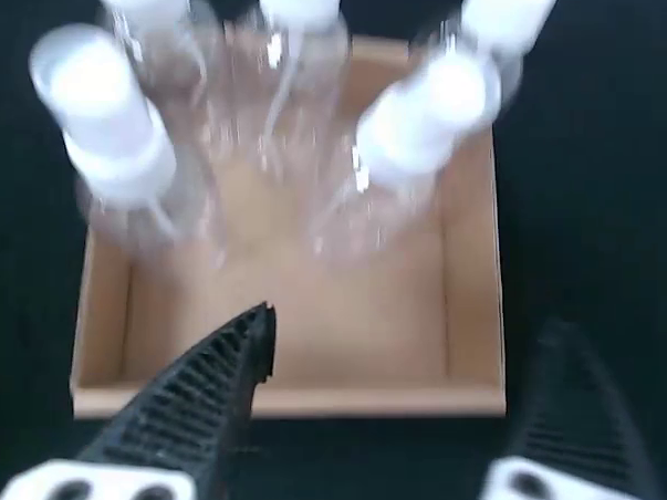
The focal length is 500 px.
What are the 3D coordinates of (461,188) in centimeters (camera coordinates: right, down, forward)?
(5.6, -2.7, 22.0)

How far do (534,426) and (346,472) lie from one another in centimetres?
15.1

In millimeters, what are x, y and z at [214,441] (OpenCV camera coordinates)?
(-20, 32, 84)

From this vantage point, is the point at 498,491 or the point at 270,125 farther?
the point at 270,125

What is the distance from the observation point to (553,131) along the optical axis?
0.258 m

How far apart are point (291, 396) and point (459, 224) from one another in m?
0.105

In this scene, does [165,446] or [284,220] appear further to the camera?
[284,220]

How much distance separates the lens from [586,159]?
0.258m

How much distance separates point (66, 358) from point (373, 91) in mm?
179

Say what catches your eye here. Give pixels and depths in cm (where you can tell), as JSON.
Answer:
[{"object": "box walls", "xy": [289, 399], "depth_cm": 17.3}, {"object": "bottles", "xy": [146, 196]}]

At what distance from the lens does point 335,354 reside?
0.226 m

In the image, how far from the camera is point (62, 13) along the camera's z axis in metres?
0.238

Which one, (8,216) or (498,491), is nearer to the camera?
(498,491)

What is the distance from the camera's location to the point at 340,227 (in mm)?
234

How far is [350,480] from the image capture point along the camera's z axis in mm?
221

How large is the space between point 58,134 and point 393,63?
15.4cm

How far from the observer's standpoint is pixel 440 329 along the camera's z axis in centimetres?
23.5

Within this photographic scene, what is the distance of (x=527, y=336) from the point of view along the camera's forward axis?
24.0 cm
